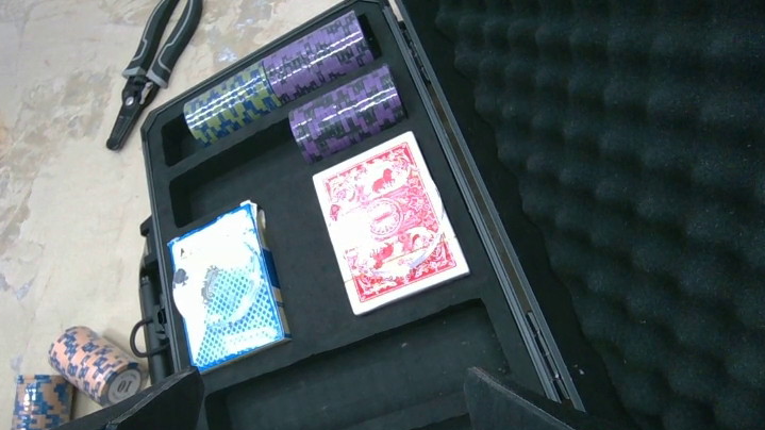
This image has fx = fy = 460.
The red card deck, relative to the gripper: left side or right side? right
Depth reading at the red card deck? about 24.9 cm
